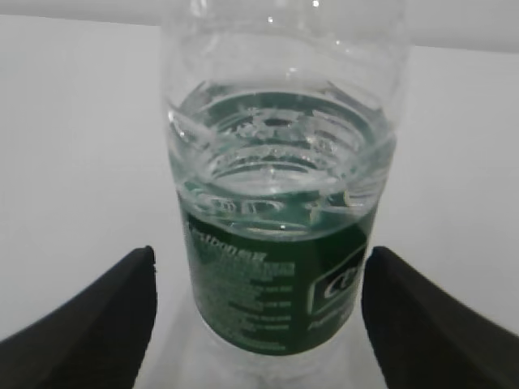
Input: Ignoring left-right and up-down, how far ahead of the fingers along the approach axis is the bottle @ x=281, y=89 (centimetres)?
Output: About 21.2 centimetres
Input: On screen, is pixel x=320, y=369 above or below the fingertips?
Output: Below
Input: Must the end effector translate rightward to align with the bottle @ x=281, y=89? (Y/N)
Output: Y
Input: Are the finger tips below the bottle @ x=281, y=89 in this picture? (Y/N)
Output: Y
